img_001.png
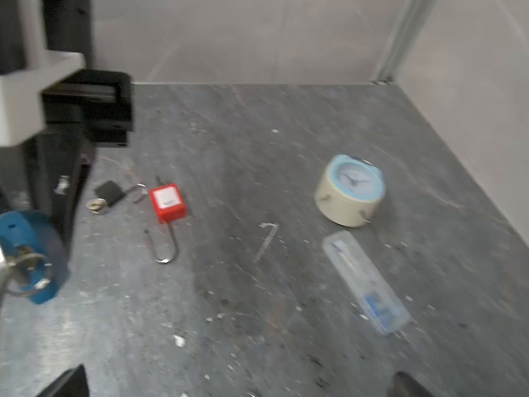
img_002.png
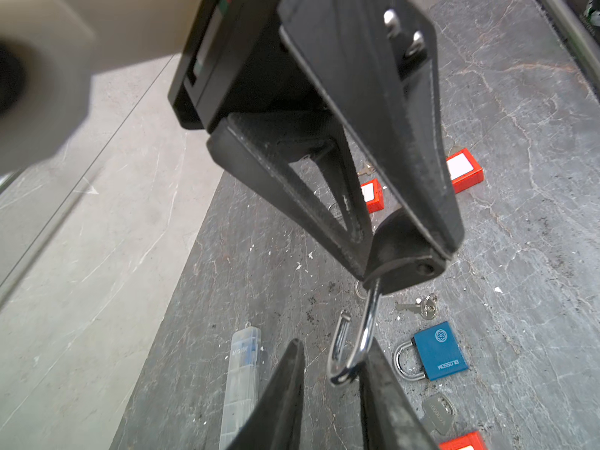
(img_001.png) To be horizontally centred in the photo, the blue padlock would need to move right.
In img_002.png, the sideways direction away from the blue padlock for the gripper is left.
